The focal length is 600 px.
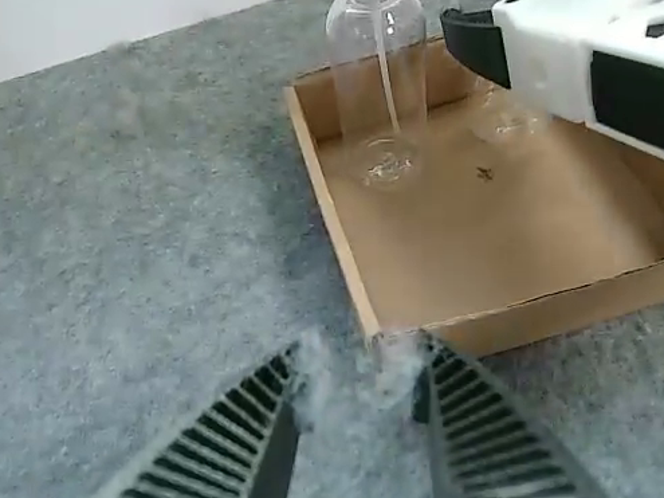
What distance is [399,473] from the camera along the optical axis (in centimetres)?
22.0

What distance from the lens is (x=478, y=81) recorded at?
0.325 metres

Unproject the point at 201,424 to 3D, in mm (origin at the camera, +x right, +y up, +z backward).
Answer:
(-22, -30, -104)

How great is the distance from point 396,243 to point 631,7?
0.136 metres

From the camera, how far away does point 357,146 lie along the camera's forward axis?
0.952 ft

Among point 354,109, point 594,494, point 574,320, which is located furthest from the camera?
point 354,109

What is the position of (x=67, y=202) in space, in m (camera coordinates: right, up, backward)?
(-0.144, 0.026, -0.333)

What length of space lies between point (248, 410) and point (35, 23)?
1.233 ft

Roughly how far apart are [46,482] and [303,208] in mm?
164

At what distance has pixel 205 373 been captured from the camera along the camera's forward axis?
0.840 ft

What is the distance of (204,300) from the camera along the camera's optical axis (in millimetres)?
279

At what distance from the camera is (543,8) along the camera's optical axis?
0.197 metres

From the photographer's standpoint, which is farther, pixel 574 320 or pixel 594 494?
pixel 574 320

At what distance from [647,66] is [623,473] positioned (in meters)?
0.137

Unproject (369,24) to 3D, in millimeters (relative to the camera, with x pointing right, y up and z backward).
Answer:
(15, 87, -238)

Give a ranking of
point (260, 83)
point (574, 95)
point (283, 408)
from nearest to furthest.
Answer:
point (283, 408) < point (574, 95) < point (260, 83)

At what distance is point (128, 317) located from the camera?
28.0 centimetres

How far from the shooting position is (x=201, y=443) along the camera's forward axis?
0.327ft

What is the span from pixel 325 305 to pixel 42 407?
0.128 m

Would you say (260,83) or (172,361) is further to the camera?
(260,83)

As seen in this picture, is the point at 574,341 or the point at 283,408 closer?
the point at 283,408

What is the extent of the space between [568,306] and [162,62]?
0.299 metres

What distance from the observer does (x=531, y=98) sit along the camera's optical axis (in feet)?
0.689
